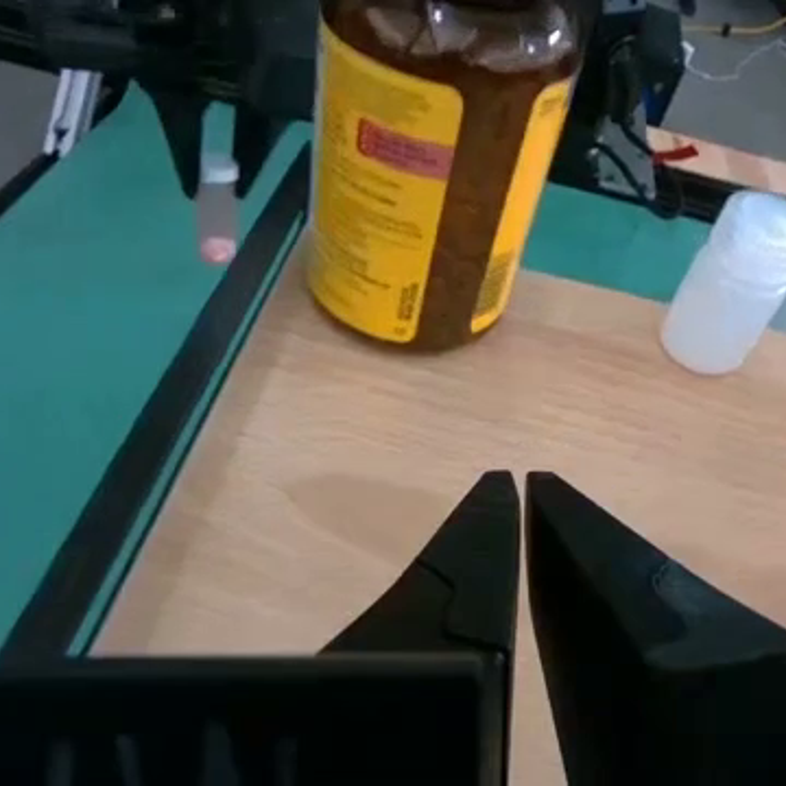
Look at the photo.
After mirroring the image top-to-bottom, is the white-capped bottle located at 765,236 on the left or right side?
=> right
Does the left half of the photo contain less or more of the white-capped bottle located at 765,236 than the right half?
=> less
